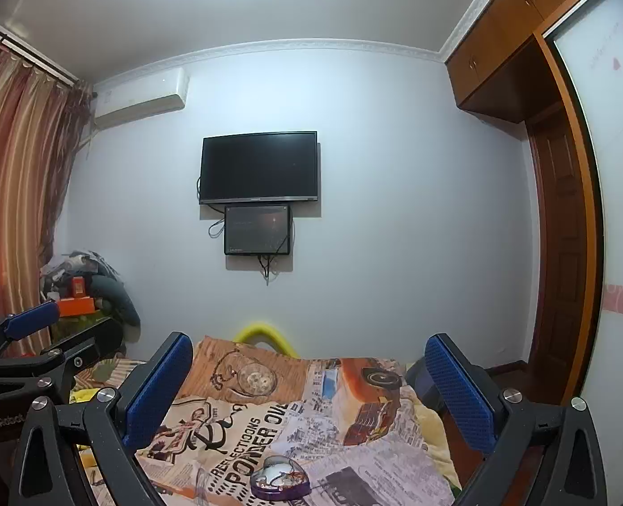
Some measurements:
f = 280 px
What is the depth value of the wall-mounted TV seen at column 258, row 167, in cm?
158.4cm
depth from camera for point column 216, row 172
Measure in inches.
62.2in
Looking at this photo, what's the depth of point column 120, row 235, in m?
1.640m
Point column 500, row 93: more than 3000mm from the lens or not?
No
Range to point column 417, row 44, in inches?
61.7in
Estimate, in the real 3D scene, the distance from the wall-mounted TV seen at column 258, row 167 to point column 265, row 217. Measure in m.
0.309m
